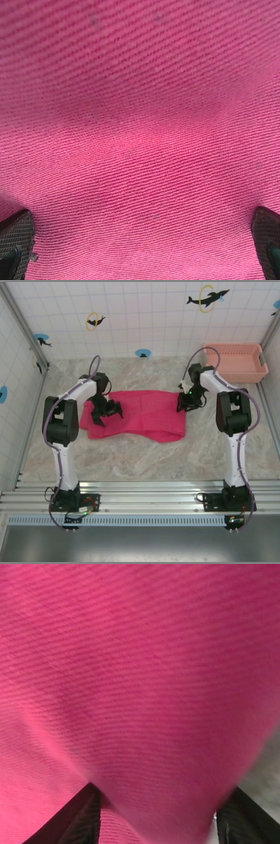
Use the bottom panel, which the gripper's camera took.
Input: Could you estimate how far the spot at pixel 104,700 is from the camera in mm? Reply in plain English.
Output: The image puts the spot at pixel 104,700 at a depth of 86 mm.
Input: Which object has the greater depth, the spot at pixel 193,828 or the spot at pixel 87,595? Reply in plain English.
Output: In terms of distance to the camera, between the spot at pixel 193,828 and the spot at pixel 87,595 the larger belongs to the spot at pixel 193,828.
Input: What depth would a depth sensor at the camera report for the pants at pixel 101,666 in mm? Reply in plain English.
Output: The pants at pixel 101,666 sit 83 mm from the camera.
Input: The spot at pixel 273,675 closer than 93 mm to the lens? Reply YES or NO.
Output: YES
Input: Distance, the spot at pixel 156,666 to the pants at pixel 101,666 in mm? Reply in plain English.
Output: distance from the spot at pixel 156,666 to the pants at pixel 101,666 is roughly 17 mm
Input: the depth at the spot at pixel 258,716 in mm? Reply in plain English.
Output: The camera sees the spot at pixel 258,716 at a depth of 79 mm.
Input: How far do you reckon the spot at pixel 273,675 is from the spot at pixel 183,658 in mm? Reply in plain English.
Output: The spot at pixel 273,675 and the spot at pixel 183,658 sit about 24 mm from each other.
